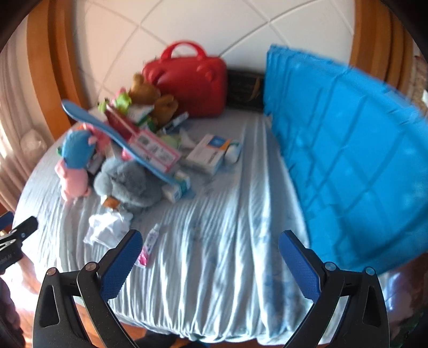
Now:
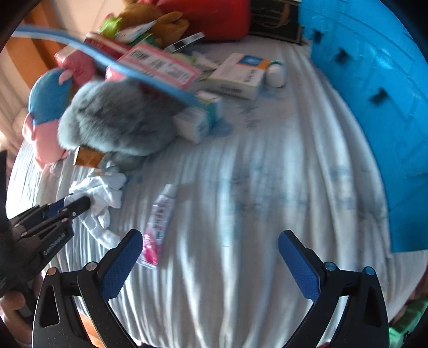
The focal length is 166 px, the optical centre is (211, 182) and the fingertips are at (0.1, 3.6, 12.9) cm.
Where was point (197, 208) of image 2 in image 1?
[170, 237]
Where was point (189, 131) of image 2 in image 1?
[169, 196]
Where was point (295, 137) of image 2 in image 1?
[233, 200]
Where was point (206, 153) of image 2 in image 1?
[179, 209]
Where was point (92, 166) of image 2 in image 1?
[111, 206]
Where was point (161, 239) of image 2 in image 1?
[150, 252]
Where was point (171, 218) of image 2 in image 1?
[156, 242]
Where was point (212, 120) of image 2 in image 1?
[184, 189]
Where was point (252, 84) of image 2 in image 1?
[212, 164]
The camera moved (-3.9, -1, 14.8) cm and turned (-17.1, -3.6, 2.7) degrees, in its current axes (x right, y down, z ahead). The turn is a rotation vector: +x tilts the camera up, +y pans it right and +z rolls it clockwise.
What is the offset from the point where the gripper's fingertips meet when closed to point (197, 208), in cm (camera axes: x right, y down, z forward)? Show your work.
Same point in image 1: (170, 237)
Lens distortion: too large to triangulate
Depth by eye ≈ 16.4 cm
Right of the camera = (x - centre x) × depth / focal length = (197 - 211) × 16.4 / 166 = -1.4 cm
Down from the camera = (y - centre y) × depth / focal length = (208 - 182) × 16.4 / 166 = 2.6 cm
From the fingertips = (right, down, depth) - fingertips = (-1.4, 2.6, 16.4) - (0.1, 3.6, 12.9) = (-1.5, -1.0, 3.5) cm
Between the fingers? no
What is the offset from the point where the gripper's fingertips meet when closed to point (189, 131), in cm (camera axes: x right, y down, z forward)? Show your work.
Same point in image 1: (169, 196)
Lens distortion: too large to triangulate
Depth by eye ≈ 18.3 cm
Right of the camera ≈ -2.5 cm
Down from the camera ≈ -5.8 cm
From the fingertips = (right, down, depth) - fingertips = (-2.5, -5.8, 18.3) - (0.1, 3.6, 12.9) = (-2.6, -9.4, 5.4) cm
Between the fingers? no
